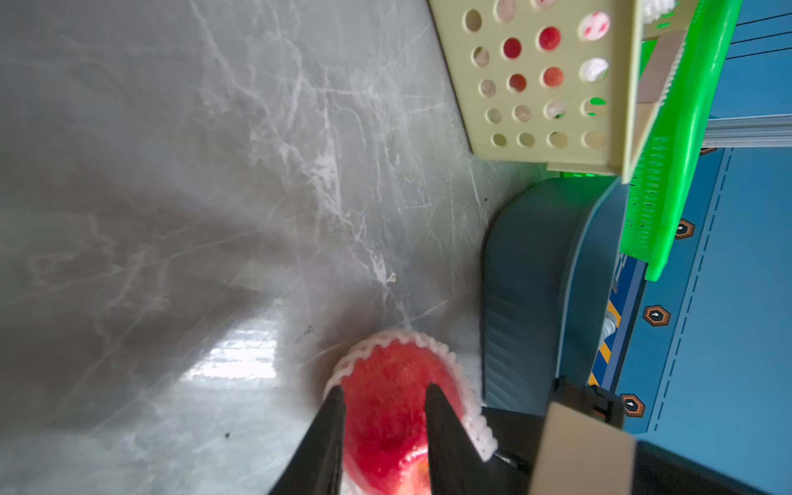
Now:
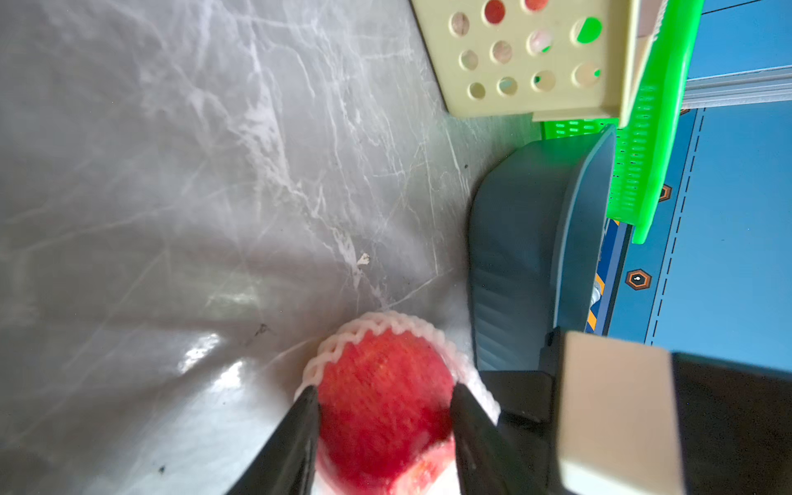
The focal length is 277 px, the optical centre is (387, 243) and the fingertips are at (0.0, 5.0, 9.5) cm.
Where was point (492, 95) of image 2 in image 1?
[512, 145]
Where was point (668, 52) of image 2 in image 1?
[677, 109]
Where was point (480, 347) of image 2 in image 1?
[488, 368]
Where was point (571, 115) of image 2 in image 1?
[581, 169]
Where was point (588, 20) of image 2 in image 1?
[595, 99]
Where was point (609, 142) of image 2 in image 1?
[617, 191]
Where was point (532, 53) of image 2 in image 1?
[548, 117]
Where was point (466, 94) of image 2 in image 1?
[490, 141]
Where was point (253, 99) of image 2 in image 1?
[321, 149]
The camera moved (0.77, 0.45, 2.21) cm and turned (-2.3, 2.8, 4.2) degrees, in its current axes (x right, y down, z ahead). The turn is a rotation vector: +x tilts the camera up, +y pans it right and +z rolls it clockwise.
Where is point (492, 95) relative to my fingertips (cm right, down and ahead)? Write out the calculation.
Same point in image 1: (512, 145)
Lens distortion: small, but non-square pixels can throw off triangulation
Depth: about 13.6 cm
Right of the camera: about 5.2 cm
Down from the camera: about -6.8 cm
From the fingertips = (right, down, depth) - fingertips = (5.2, -6.8, 13.6) - (0.0, 5.0, 9.5) = (5.2, -11.8, 4.1) cm
Between the fingers? no
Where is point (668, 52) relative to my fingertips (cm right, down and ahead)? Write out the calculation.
Same point in image 1: (677, 109)
Lens distortion: small, but non-square pixels can throw off triangulation
Depth: about 17.5 cm
Right of the camera: about 17.8 cm
Down from the camera: about -11.3 cm
From the fingertips = (right, down, depth) - fingertips = (17.8, -11.3, 17.5) - (0.0, 5.0, 9.5) = (17.8, -16.3, 8.0) cm
Between the fingers? no
